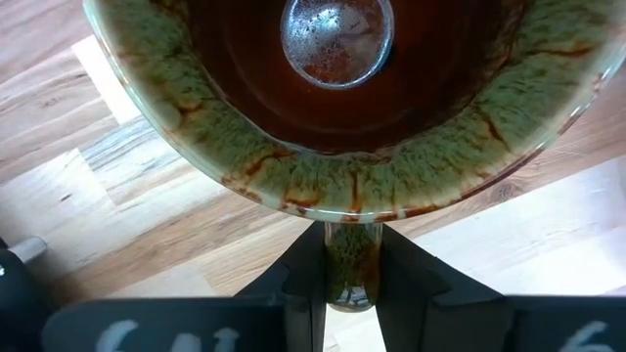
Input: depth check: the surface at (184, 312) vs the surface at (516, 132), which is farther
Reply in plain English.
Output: The surface at (516, 132) is deeper.
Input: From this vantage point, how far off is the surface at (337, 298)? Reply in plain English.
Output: Close to 8.9 cm.
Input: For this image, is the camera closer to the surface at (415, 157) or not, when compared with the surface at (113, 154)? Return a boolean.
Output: true
